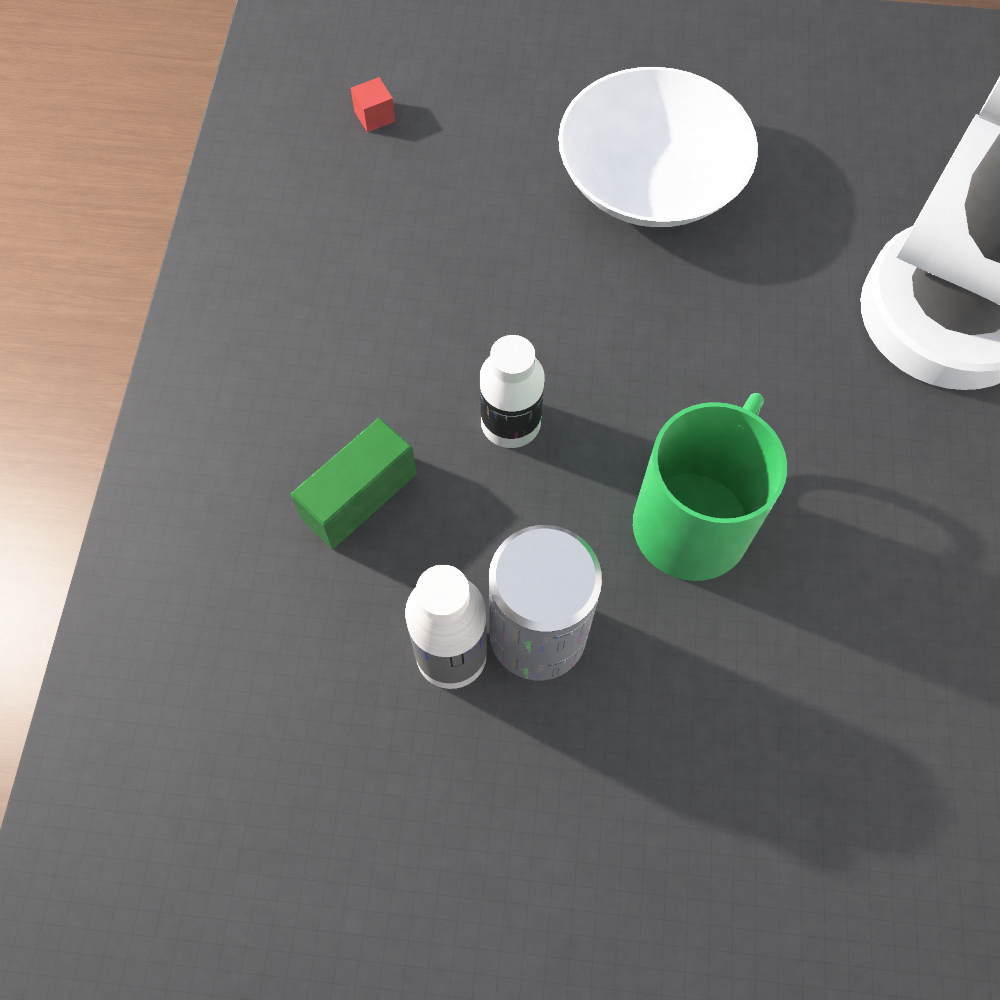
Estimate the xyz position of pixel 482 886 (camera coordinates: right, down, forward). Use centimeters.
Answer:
(-1.1, 24.1, 65.7)

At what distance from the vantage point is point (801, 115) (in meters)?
0.912

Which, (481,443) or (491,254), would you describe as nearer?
(481,443)

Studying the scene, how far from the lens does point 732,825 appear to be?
26.47 inches

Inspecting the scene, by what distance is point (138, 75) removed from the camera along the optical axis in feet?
6.619

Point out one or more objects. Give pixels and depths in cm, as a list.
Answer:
- can (542, 601): 60.5 cm

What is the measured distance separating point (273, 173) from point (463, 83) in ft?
0.615

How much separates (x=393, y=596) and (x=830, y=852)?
1.083 ft

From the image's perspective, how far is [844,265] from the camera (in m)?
0.848

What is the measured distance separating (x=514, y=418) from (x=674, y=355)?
155 mm

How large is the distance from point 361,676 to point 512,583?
0.160 metres

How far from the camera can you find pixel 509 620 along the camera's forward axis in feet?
1.993

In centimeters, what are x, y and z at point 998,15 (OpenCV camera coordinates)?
(45.5, -44.2, 96.1)

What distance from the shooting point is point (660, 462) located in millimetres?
726

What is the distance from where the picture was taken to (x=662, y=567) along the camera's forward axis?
2.415ft

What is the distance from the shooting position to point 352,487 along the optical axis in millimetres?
715

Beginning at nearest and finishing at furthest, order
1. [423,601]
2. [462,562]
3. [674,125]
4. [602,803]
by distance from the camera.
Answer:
[423,601], [602,803], [462,562], [674,125]

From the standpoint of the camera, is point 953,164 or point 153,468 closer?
point 953,164
